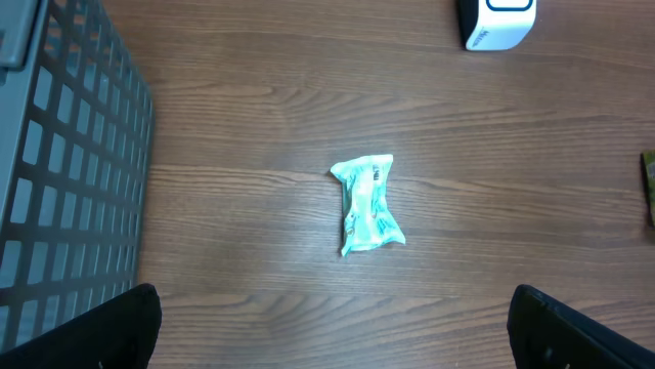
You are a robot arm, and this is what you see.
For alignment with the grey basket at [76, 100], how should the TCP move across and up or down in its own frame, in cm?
Left: 18.9 centimeters and up: 2.1 centimeters
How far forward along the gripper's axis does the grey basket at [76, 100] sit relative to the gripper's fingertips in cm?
17.7 centimeters
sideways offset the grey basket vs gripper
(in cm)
Left: 18.9 centimeters
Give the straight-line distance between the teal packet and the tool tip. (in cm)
33.4 centimeters
